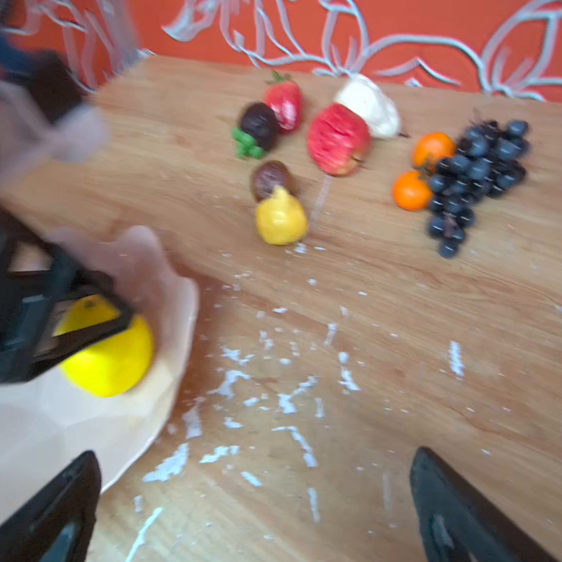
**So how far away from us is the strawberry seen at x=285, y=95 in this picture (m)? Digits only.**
0.467

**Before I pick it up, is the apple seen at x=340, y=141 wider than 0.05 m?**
yes

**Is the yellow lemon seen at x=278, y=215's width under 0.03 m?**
no

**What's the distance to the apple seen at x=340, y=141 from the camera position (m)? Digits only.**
0.376

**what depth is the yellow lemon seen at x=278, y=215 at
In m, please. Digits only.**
0.331

